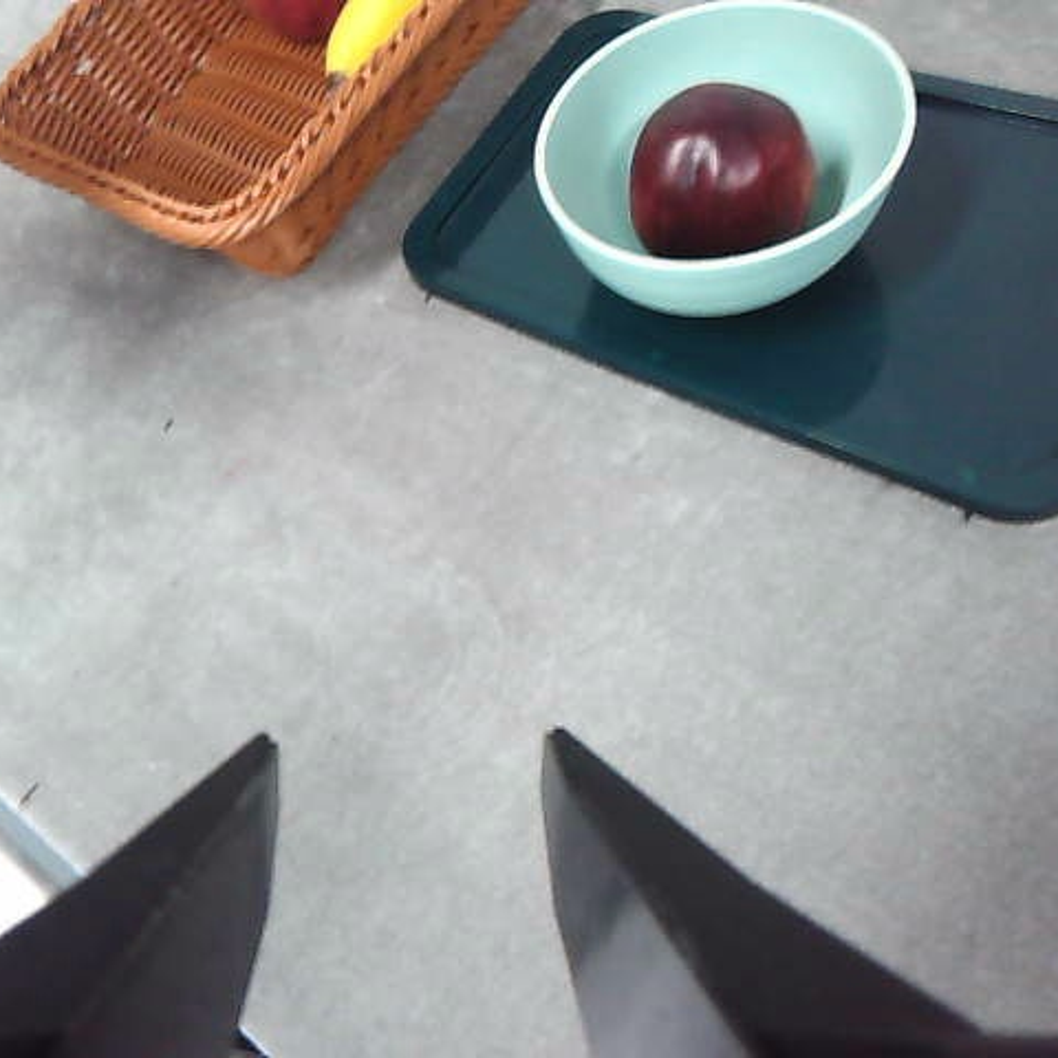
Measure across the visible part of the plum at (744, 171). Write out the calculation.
True size ~ 6.0 cm
Endpoints: (631, 171), (816, 171)
Size in the image = 816 - 631 = 185 px
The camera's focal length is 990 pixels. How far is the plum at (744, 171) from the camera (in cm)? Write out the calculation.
Distance = focal length * true size / size in the image = 990 * 6.0 / 185 = 32.1 cm
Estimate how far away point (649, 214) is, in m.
0.344
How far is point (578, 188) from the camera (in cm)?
36.2
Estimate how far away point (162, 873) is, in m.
0.088
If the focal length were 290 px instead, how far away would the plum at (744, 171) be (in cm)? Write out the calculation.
Distance = focal length * true size / size in the image = 290 * 6.0 / 185 = 9.4 cm
